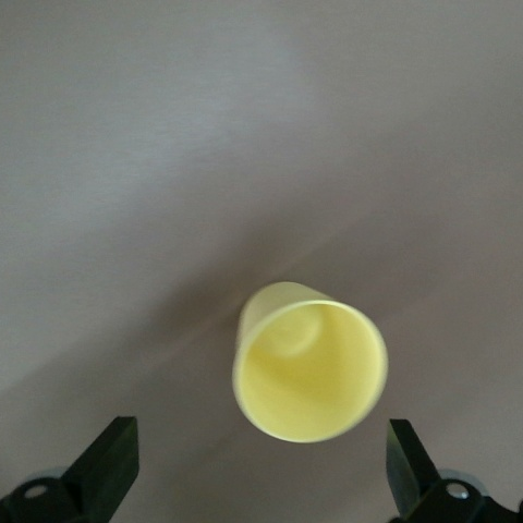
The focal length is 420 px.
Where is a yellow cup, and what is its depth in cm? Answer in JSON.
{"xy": [311, 362], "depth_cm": 28.7}
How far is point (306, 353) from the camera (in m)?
0.295
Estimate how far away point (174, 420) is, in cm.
29.4
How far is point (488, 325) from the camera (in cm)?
33.1
